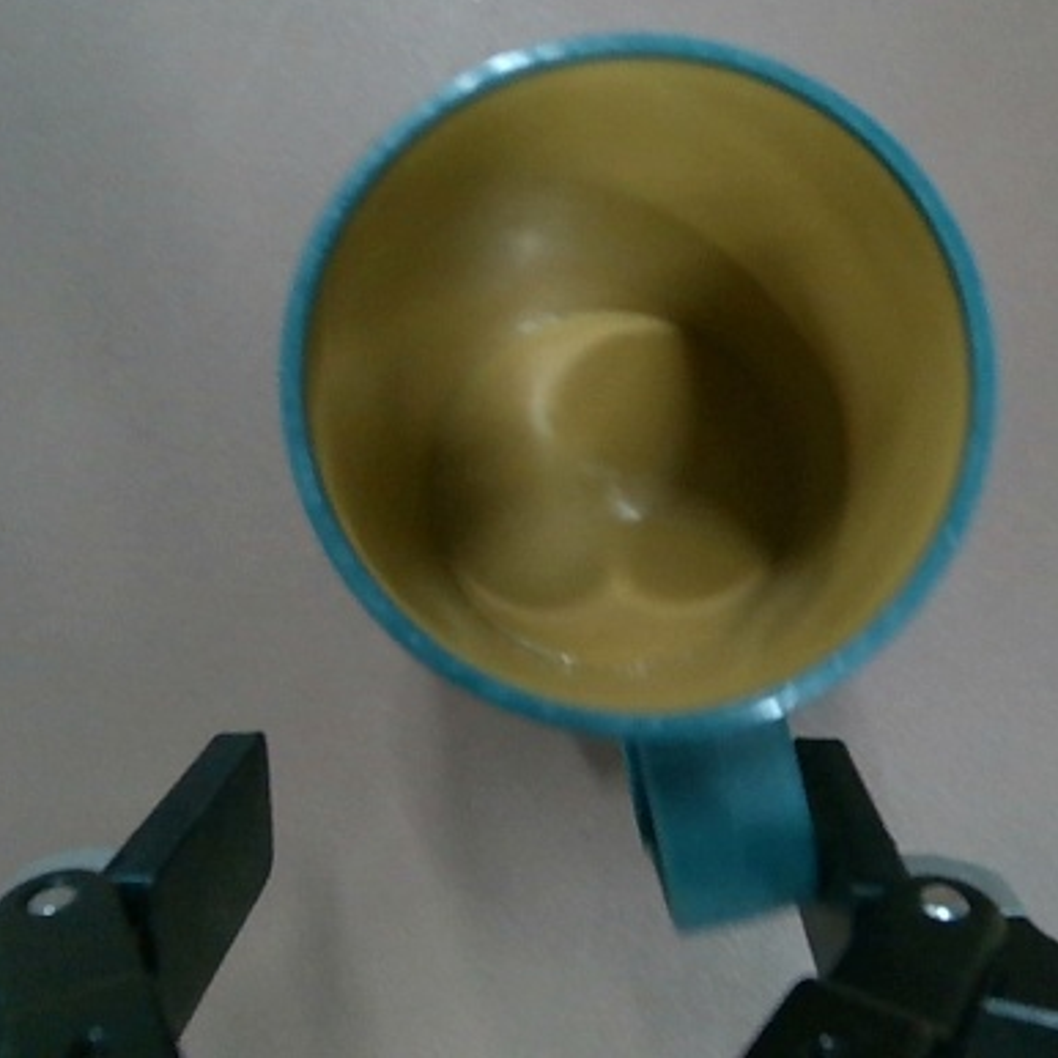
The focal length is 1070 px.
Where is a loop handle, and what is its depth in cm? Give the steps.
Pixel: (711, 823)
Edge pixels: (654, 840), (808, 798)
Span in the image = √((808 - 654)² + (840 - 798)²) = 160 px
True span ≈ 1.9 cm
Depth = focal length × true span / span in the image = 1070 × 1.9 / 160 = 12.7 cm
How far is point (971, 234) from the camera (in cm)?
22.9
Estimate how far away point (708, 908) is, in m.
0.128
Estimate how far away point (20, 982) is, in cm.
9.7
